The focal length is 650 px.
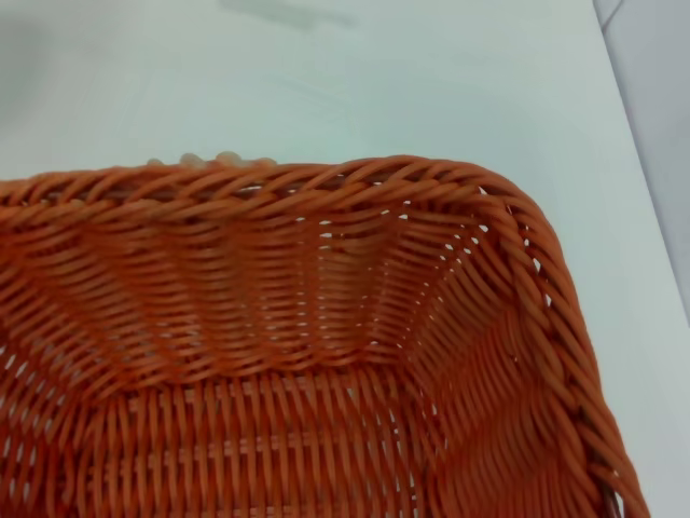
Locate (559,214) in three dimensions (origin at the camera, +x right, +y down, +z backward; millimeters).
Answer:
(115, -26, -365)

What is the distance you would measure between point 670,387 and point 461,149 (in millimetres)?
165

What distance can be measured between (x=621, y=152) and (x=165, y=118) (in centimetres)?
27.1

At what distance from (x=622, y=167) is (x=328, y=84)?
18.3 centimetres

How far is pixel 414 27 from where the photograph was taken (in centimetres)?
42.1

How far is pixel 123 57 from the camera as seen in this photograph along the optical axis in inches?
14.95

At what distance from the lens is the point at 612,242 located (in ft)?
1.19

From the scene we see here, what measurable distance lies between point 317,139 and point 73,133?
129mm

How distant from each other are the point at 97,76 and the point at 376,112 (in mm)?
158

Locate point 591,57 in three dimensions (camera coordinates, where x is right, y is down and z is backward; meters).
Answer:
(0.161, -0.136, -0.443)

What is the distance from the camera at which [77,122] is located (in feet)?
1.16

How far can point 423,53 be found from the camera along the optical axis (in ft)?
1.35

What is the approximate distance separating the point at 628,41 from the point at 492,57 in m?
0.09

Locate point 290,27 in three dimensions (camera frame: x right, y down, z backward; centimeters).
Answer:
(-3.9, -14.5, -40.9)

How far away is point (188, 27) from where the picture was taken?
400 mm

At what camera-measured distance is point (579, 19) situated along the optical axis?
46.0 cm

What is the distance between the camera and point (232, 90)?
381 millimetres

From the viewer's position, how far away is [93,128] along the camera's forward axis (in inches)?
13.86
